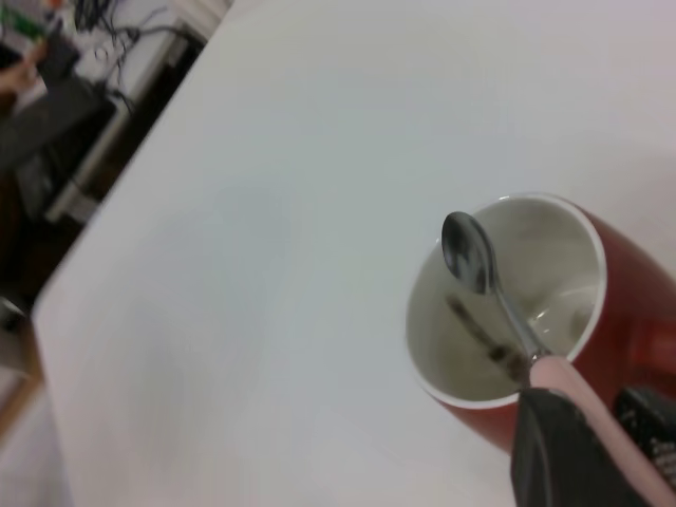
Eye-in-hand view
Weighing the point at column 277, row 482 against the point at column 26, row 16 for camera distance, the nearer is the point at column 277, row 482.
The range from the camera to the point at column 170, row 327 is 53.4 centimeters.
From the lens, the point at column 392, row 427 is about 33.1 centimeters away.
